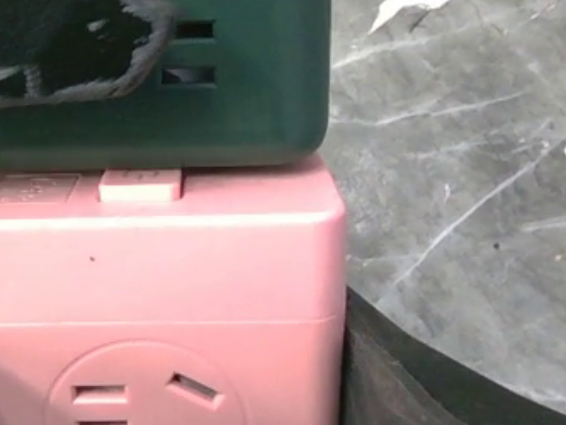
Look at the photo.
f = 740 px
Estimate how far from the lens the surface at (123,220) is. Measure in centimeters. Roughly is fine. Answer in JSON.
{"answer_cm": 10}
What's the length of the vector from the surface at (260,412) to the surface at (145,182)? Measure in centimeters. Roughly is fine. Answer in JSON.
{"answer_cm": 4}
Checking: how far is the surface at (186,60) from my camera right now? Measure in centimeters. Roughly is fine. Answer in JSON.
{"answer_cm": 10}
